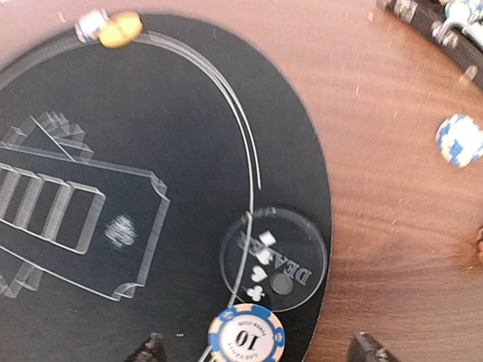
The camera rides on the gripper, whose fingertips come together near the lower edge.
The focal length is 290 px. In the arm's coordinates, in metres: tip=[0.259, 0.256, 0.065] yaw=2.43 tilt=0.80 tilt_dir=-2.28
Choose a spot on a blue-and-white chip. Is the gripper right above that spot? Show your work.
Blue-and-white chip: at (246, 334)
Spot straight below the gripper: (260, 339)
Gap right in the picture: about -0.007 m
Gap up in the picture: about 0.003 m
Picture right, in the arm's axes = (cos(yaw), sin(yaw)) = (cos(2.43), sin(2.43)) = (-0.757, 0.653)
Picture up, in the arm's axes = (-sin(yaw), cos(yaw)) = (-0.653, -0.757)
Move = gap right * picture right + gap up * picture up = -0.007 * (-0.757, 0.653) + 0.003 * (-0.653, -0.757) = (0.003, -0.007) m
Goal = tip + move = (0.259, 0.256) + (0.003, -0.007) = (0.262, 0.249) m
Distance to move = sqrt(0.003^2 + (-0.007)^2) = 0.008 m
Lined up (within 0.02 m)? 0.008 < 0.02, so yes
